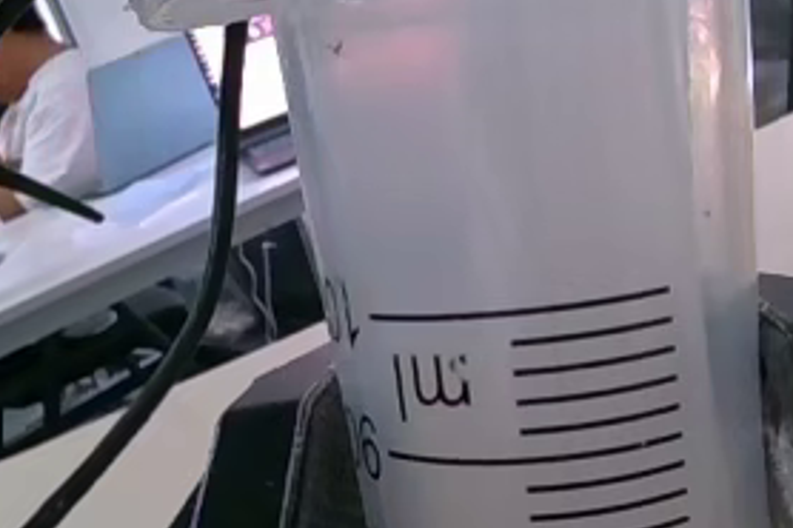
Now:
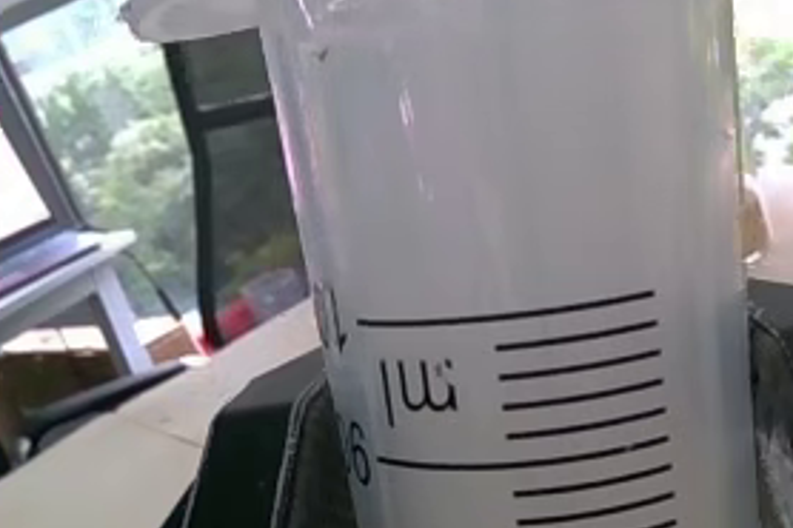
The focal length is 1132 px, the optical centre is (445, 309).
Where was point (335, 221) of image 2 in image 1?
moved
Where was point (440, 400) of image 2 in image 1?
moved
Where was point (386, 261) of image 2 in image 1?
moved
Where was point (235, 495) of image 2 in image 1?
on the gripper
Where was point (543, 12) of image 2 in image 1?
moved
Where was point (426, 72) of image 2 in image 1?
moved
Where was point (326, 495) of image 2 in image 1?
on the gripper
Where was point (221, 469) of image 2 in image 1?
on the gripper
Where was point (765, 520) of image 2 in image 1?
on the gripper
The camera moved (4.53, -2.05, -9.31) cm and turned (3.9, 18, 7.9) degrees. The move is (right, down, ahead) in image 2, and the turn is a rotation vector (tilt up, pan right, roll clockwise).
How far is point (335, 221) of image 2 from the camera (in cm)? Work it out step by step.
Match in image 1: it moved, so can't triangulate
Depth ≈ 8.2 cm
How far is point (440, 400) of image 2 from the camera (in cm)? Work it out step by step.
Match in image 1: it moved, so can't triangulate
Depth ≈ 8.0 cm
